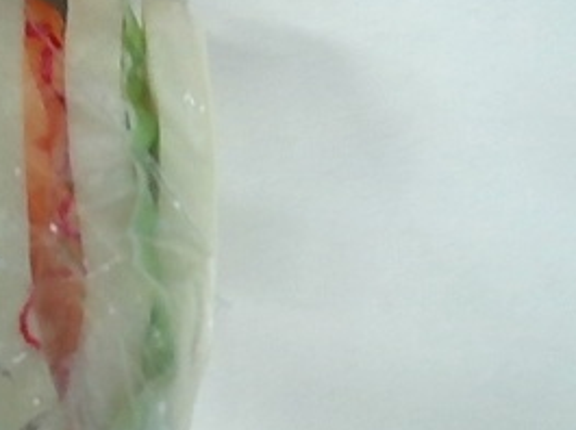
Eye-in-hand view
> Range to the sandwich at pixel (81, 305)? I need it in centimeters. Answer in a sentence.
The sandwich at pixel (81, 305) lies at roughly 13.1 cm from the camera.
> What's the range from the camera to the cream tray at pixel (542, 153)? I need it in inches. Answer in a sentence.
The cream tray at pixel (542, 153) lies at roughly 10.5 in from the camera.
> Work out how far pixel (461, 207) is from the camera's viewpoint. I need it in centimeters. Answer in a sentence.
From the viewpoint of this photo, pixel (461, 207) is 27.4 cm away.
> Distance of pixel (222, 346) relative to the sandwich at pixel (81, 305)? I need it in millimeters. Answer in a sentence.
Taking depth into account, the sandwich at pixel (81, 305) and pixel (222, 346) are 161 mm apart.
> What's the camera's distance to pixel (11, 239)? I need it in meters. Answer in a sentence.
The depth of pixel (11, 239) is 0.131 m.
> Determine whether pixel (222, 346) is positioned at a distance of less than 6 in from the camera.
no
